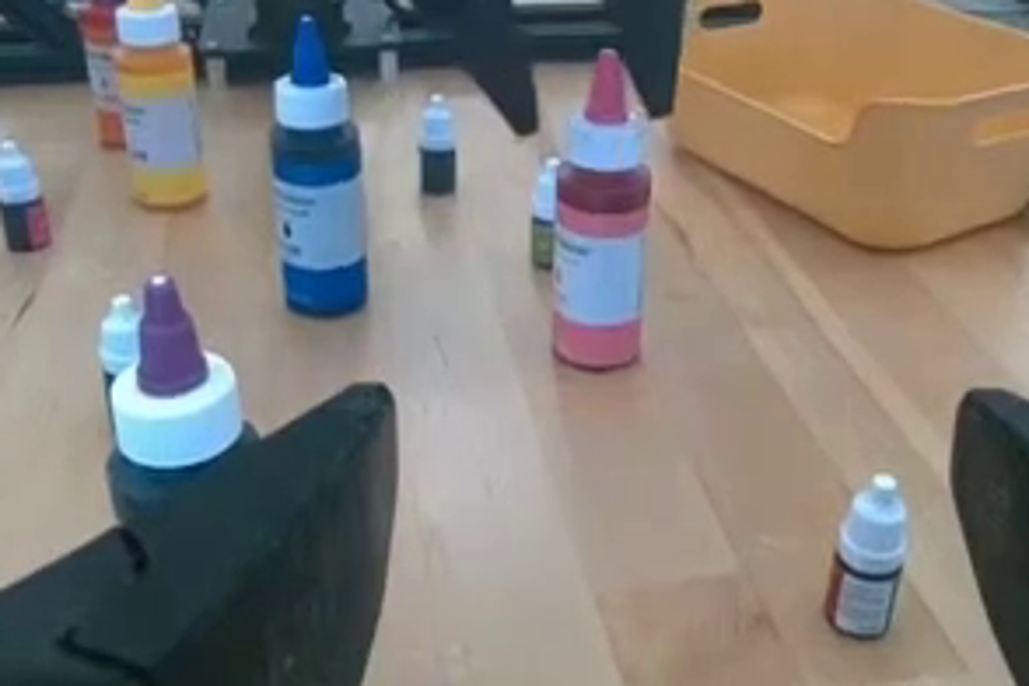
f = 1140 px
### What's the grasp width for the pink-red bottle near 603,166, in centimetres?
3.2 centimetres.

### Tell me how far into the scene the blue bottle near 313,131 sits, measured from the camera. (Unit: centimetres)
42.2 centimetres.

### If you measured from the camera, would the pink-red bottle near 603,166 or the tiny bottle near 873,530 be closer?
The tiny bottle.

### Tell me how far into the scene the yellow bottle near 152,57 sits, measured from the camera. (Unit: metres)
0.503 metres.

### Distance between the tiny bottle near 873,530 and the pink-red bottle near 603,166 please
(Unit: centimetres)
15.8 centimetres.

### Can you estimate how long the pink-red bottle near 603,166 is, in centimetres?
11.5 centimetres.

